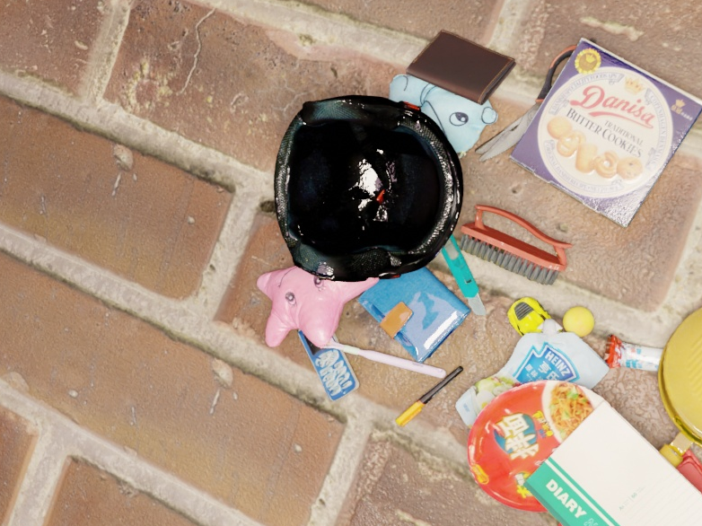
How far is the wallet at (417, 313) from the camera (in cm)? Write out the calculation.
Edge pixels: (379, 280), (443, 342)
Physical size parallel to the image plane: about 12.4 cm
Size in pixels = sqrt((443 - 379)^2 + (342 - 280)^2) = 89 px
Focal length: about 820 px
Distance from the camera = focal length * physical size / size in pixels = 820 * 12.4 / 89 = 114.2 cm
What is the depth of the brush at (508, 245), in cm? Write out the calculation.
Edge pixels: (464, 224), (565, 269)
Physical size parallel to the image plane: about 14.7 cm
Size in pixels = sqrt((565 - 464)^2 + (269 - 224)^2) = 111 px
Distance from the camera = focal length * physical size / size in pixels = 820 * 14.7 / 111 = 108.6 cm
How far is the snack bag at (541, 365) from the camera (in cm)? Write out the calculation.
Edge pixels: (469, 426), (566, 332)
Physical size parallel to the image plane: about 17.8 cm
Size in pixels = sqrt((566 - 469)^2 + (426 - 332)^2) = 135 px
Distance from the camera = focal length * physical size / size in pixels = 820 * 17.8 / 135 = 108.1 cm
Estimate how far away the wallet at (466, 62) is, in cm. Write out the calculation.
Edge pixels: (421, 50), (500, 84)
Physical size parallel to the image plane: about 11.8 cm
Size in pixels = sqrt((500 - 421)^2 + (84 - 50)^2) = 86 px
Distance from the camera = focal length * physical size / size in pixels = 820 * 11.8 / 86 = 112.5 cm
